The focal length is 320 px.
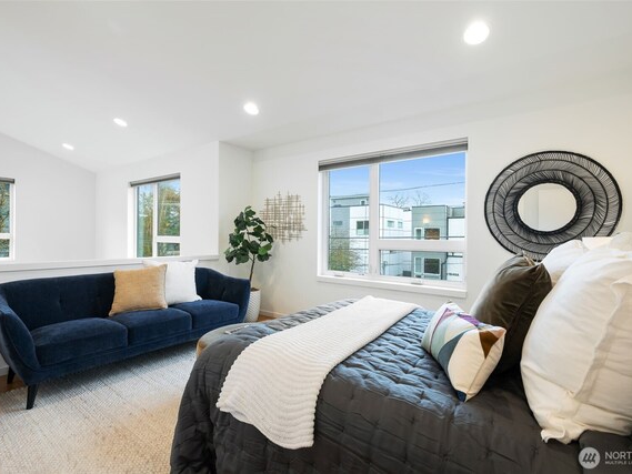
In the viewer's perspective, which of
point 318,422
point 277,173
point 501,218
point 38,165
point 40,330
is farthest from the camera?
point 38,165

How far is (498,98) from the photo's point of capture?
2.73 m

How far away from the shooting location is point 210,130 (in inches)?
156

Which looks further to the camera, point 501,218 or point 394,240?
point 394,240

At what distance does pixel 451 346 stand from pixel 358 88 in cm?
240

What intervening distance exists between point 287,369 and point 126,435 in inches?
50.5

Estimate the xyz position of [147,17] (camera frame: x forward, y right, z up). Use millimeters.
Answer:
(2427, -1261, 1648)

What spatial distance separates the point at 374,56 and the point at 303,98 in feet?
2.87

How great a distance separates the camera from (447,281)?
125 inches

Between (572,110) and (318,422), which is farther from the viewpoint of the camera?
(572,110)

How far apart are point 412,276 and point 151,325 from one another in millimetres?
2507

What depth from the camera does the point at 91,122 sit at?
13.9 feet

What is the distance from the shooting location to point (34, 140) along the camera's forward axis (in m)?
5.14

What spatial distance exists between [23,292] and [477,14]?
145 inches

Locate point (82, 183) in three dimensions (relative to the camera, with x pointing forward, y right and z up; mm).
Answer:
(6044, -4314, 988)

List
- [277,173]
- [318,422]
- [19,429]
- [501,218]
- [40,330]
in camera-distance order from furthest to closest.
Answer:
[277,173] > [501,218] > [40,330] > [19,429] > [318,422]

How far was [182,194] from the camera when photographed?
471cm

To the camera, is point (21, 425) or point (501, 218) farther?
point (501, 218)

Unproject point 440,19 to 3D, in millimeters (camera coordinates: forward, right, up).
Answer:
(2011, 798, 1391)

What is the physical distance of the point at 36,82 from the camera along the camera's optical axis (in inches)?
137

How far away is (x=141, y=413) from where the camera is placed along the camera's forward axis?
6.65 feet

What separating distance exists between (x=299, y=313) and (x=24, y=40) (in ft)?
11.2

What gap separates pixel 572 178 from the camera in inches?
95.9
